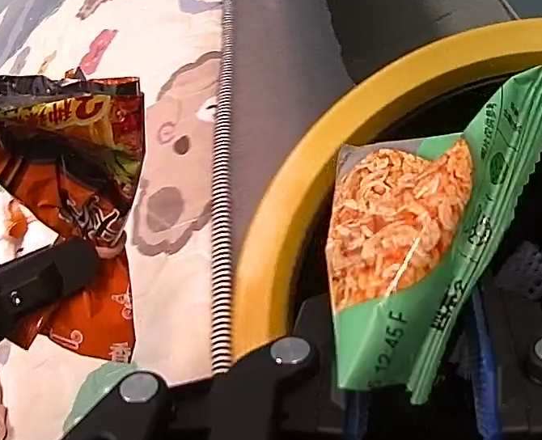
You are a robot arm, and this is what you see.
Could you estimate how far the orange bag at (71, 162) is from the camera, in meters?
0.168m

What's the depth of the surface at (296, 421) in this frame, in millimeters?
75mm

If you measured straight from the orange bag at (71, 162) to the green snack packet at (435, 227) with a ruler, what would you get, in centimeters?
13.4cm

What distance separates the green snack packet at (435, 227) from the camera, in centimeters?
8.3cm

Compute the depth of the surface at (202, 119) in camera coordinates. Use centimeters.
39.5cm

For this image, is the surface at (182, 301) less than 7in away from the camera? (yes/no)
No

